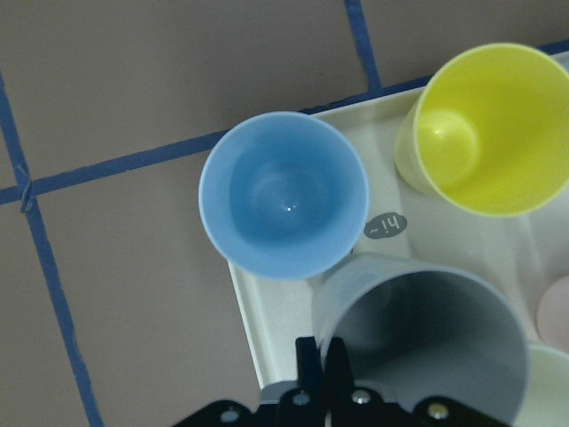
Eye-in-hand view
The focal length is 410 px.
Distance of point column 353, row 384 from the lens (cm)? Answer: 12.1 cm.
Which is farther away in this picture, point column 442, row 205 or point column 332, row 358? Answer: Point column 442, row 205.
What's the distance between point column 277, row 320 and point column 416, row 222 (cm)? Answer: 11.1 cm.
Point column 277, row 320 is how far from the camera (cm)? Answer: 27.4 cm.
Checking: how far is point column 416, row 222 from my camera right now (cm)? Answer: 26.5 cm.
